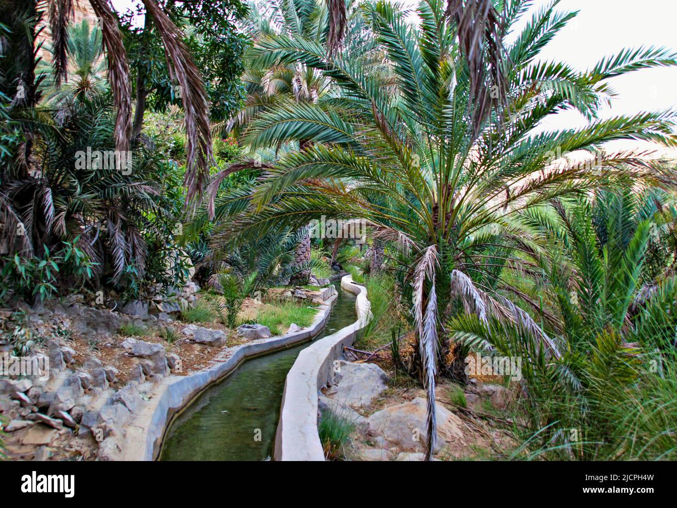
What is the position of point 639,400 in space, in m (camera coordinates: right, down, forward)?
(1.86, 0.91, 2.73)

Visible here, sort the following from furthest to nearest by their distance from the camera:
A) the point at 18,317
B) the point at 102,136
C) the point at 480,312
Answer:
1. the point at 102,136
2. the point at 18,317
3. the point at 480,312

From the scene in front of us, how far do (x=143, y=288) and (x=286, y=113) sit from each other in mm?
4220

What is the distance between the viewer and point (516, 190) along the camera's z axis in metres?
5.86

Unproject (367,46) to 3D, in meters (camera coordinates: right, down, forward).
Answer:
(0.95, -6.83, 14.49)

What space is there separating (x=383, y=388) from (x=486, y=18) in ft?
15.7

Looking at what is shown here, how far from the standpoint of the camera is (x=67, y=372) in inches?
192

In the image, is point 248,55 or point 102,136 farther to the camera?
point 248,55

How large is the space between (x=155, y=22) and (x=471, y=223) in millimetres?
4230

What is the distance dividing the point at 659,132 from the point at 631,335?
2.54 meters

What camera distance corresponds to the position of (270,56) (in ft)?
21.5

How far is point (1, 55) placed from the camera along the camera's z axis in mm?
4164

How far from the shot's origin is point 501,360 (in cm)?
449

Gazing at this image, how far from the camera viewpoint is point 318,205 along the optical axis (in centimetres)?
569

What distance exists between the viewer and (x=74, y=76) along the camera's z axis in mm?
18068

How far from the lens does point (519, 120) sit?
5.25m

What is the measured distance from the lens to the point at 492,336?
3.38m

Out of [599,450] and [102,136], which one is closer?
[599,450]

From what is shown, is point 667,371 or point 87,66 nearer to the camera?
point 667,371

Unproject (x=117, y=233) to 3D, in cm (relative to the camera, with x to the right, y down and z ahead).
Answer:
(-323, -29, 643)

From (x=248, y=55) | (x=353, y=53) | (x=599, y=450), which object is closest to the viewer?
(x=599, y=450)

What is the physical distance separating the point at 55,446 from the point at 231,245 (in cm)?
307

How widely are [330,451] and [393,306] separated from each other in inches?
132
